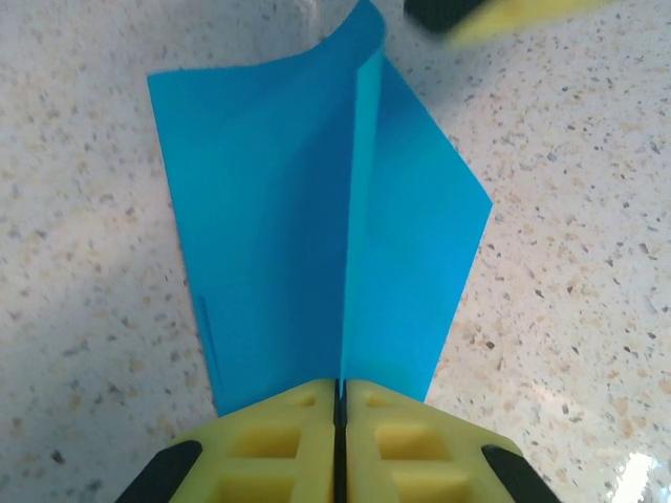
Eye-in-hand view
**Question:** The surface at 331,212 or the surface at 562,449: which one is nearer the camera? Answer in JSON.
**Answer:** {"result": "surface at 562,449"}

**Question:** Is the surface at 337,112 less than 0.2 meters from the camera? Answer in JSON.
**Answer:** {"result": true}

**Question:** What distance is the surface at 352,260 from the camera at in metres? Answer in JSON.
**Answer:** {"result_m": 0.118}

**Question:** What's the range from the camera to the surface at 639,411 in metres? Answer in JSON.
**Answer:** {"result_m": 0.098}

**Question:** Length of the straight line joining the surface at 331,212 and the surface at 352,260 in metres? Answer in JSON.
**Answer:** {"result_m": 0.018}

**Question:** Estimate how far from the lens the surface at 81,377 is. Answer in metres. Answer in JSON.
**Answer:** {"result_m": 0.105}

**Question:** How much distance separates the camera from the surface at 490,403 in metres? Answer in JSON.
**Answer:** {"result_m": 0.100}

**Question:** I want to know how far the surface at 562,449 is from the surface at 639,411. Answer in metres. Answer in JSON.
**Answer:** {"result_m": 0.022}

